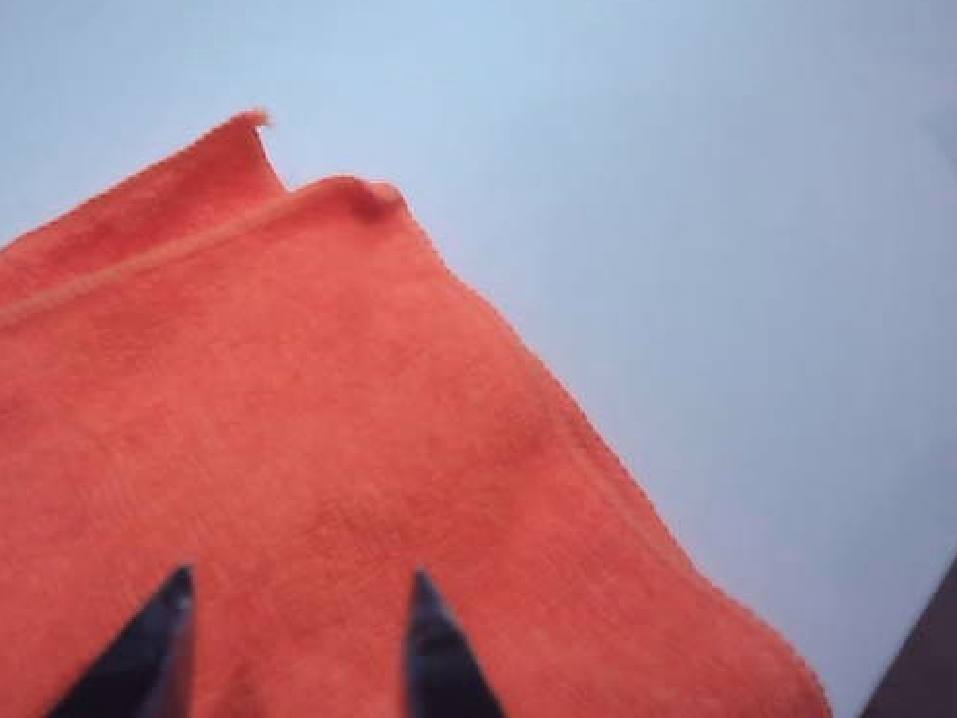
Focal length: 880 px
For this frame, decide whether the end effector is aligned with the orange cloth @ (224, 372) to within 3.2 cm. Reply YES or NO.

NO.

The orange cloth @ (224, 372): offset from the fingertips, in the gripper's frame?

2.8 cm to the left, 4.0 cm down, 9.5 cm forward.

